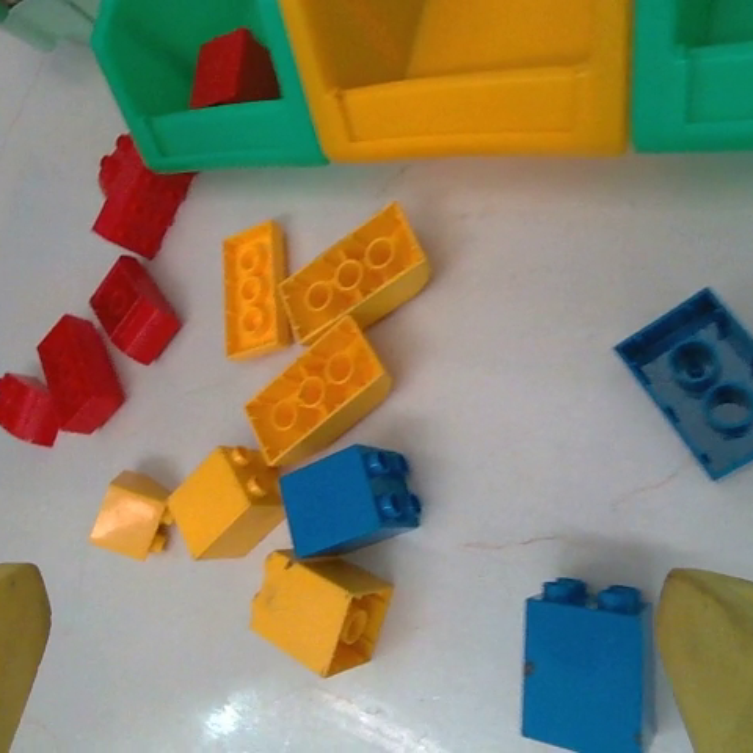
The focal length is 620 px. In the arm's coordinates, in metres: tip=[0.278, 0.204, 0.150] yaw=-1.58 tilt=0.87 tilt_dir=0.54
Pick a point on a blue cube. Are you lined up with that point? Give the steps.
Blue cube: at (589, 647)
Going straight down, the gripper lands at: (565, 563)
Offset right in the picture ≈ 0.012 m
Offset up in the picture ≈ -0.021 m
Picture right, in the arm's axes = (cos(yaw), sin(yaw)) = (cos(-1.58), sin(-1.58)) = (-0.009, -1.000)
Picture up, in the arm's axes = (-sin(yaw), cos(yaw)) = (1.000, -0.009)
Move = offset right * picture right + offset up * picture up = 0.012 * (-0.009, -1.000) + (-0.021) * (1.000, -0.009) = (-0.021, -0.012) m
Goal = tip + move = (0.278, 0.204) + (-0.021, -0.012) = (0.257, 0.192) m
Length of the move = sqrt((-0.021)^2 + (-0.012)^2) = 0.024 m
Lined up (within 0.02 m)? 0.024 >= 0.02, so no
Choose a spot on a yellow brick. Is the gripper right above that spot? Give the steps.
Yellow brick: at (320, 607)
Going straight down, the gripper lands at: (565, 563)
Offset right in the picture ≈ -0.079 m
Offset up in the picture ≈ -0.017 m
Picture right, in the arm's axes = (cos(yaw), sin(yaw)) = (cos(-1.58), sin(-1.58)) = (-0.009, -1.000)
Picture up, in the arm's axes = (-sin(yaw), cos(yaw)) = (1.000, -0.009)
Move = offset right * picture right + offset up * picture up = -0.079 * (-0.009, -1.000) + (-0.017) * (1.000, -0.009) = (-0.016, 0.079) m
Goal = tip + move = (0.278, 0.204) + (-0.016, 0.079) = (0.262, 0.283) m
Length of the move = sqrt((-0.016)^2 + 0.079^2) = 0.081 m
Lined up (within 0.02 m)? 0.081 >= 0.02, so no
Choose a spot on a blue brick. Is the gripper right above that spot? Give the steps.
Blue brick: at (725, 396)
Going straight down, the gripper lands at: (565, 563)
Offset right in the picture ≈ 0.054 m
Offset up in the picture ≈ 0.049 m
Picture right, in the arm's axes = (cos(yaw), sin(yaw)) = (cos(-1.58), sin(-1.58)) = (-0.009, -1.000)
Picture up, in the arm's axes = (-sin(yaw), cos(yaw)) = (1.000, -0.009)
Move = offset right * picture right + offset up * picture up = 0.054 * (-0.009, -1.000) + 0.049 * (1.000, -0.009) = (0.049, -0.054) m
Goal = tip + move = (0.278, 0.204) + (0.049, -0.054) = (0.327, 0.150) m
Length of the move = sqrt(0.049^2 + (-0.054)^2) = 0.073 m
Lined up (within 0.02 m)? 0.073 >= 0.02, so no
